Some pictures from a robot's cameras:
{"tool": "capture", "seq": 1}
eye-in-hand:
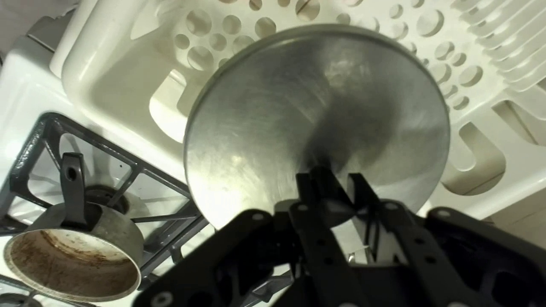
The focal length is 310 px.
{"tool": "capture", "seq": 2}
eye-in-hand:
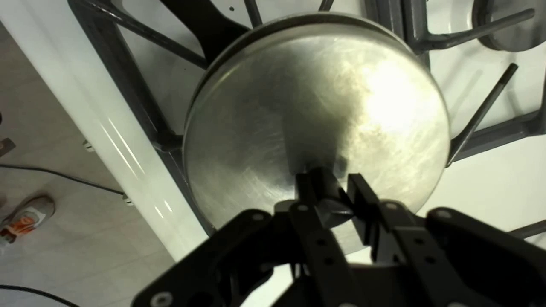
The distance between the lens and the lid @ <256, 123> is 0.154 m.
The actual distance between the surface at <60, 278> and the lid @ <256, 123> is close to 1.847 m.
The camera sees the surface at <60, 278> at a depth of 1.542 m.
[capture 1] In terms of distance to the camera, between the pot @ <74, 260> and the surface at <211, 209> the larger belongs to the pot @ <74, 260>.
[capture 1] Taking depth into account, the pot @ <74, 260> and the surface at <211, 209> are 0.429 m apart.
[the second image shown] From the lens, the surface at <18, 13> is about 0.211 m away.
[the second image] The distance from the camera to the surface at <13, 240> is 1.282 m.
